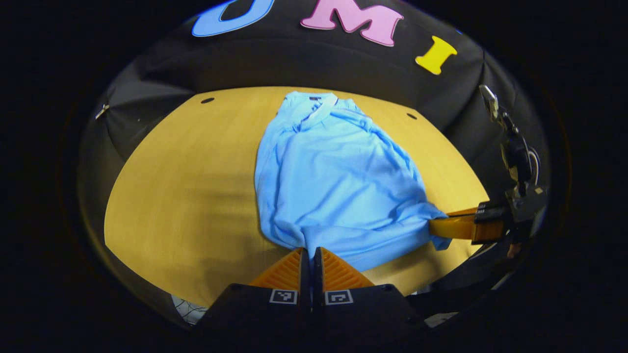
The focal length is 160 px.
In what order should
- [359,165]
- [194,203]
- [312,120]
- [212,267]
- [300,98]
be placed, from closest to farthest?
[212,267] < [194,203] < [359,165] < [312,120] < [300,98]

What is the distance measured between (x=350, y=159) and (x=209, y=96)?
63.7cm

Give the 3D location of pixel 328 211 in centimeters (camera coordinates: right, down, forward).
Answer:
(1.5, 4.8, 20.8)

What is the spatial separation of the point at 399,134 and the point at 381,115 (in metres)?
0.12

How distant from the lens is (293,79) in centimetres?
50.7

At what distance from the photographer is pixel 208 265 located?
0.437 ft

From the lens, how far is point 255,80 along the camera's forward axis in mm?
481

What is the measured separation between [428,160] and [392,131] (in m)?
0.14

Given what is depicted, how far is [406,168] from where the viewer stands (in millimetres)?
285

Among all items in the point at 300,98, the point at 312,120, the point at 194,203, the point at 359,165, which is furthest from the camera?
the point at 300,98

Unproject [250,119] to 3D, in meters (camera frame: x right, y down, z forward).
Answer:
(-0.166, -0.171, 0.343)

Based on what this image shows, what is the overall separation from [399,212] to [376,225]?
0.156 ft

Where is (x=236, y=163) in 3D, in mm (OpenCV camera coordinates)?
(-138, -31, 245)

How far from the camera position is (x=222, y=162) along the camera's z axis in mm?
243

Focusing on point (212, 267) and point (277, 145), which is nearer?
point (212, 267)

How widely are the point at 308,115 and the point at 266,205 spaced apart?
0.884ft

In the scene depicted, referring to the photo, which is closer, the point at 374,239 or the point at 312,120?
the point at 374,239

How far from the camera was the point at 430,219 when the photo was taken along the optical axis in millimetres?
180

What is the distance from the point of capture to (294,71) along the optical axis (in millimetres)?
466

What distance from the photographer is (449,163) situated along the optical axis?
14.87 inches

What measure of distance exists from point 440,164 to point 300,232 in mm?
439

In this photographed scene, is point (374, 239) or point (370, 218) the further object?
point (370, 218)

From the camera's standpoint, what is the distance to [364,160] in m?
0.29
